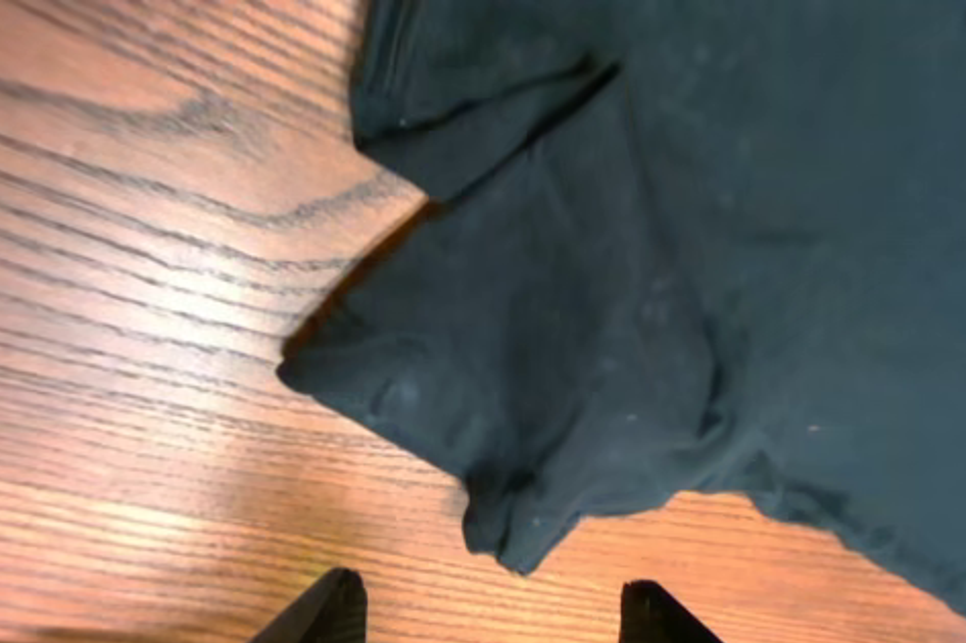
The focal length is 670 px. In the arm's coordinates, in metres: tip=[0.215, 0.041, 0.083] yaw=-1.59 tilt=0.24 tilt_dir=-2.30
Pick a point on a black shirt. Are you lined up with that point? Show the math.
Black shirt: at (768, 278)
Spot straight below the gripper: (428, 302)
Gap right in the image ≈ 0.096 m
Gap up in the image ≈ -0.002 m
Image right, in the arm's axes = (cos(yaw), sin(yaw)) = (cos(-1.59), sin(-1.59)) = (-0.019, -1.000)
Image up, in the arm's axes = (-sin(yaw), cos(yaw)) = (1.000, -0.019)
Move = gap right × image right + gap up × image up = 0.096 × (-0.019, -1.000) + (-0.002) × (1.000, -0.019) = (-0.004, -0.096) m
New position = tip + move = (0.215, 0.041) + (-0.004, -0.096) = (0.211, -0.055) m
Distance to move = √((-0.004)² + (-0.096)²) = 0.096 m
Lined up (within 0.02 m)? 0.096 ≥ 0.02, so no
